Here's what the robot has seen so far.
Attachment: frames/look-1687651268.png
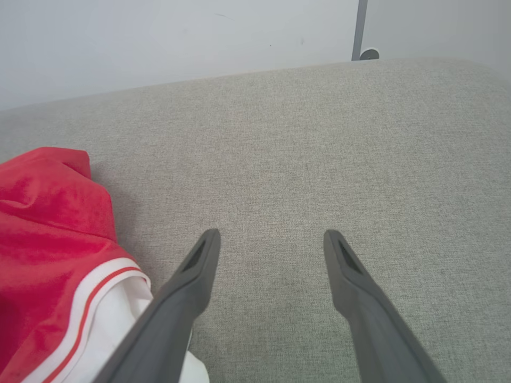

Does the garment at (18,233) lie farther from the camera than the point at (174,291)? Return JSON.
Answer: {"result": true}
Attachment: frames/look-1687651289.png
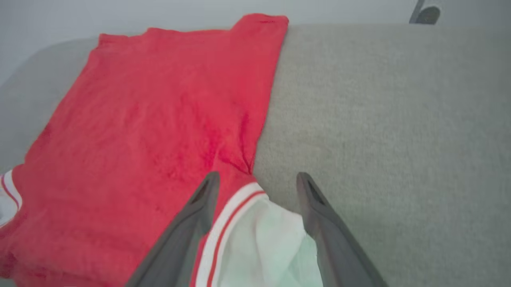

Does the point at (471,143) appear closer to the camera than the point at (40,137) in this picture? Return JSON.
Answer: {"result": true}
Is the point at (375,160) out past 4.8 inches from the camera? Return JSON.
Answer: {"result": true}
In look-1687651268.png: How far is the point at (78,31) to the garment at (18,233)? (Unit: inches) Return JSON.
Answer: {"result_in": 19.5}
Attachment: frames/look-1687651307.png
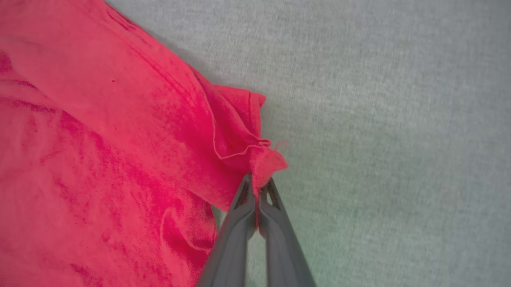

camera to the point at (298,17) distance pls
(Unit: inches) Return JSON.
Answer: {"result_in": 5.5}
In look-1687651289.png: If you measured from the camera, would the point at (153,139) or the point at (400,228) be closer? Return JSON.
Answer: {"result": "point at (400,228)"}
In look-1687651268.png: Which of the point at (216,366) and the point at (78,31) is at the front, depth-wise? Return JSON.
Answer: {"result": "point at (216,366)"}
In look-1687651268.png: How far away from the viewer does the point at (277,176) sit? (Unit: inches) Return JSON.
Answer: {"result_in": 9.6}
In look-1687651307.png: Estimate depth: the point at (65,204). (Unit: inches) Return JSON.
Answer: {"result_in": 5.5}
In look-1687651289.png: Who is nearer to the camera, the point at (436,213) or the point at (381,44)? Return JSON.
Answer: {"result": "point at (436,213)"}
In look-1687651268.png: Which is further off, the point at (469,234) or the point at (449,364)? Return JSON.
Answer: {"result": "point at (469,234)"}
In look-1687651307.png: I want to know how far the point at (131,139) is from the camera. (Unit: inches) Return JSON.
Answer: {"result_in": 5.1}
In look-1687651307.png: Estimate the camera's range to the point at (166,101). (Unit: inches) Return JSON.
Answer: {"result_in": 5.2}
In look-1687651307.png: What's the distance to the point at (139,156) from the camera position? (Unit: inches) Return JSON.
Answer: {"result_in": 5.1}
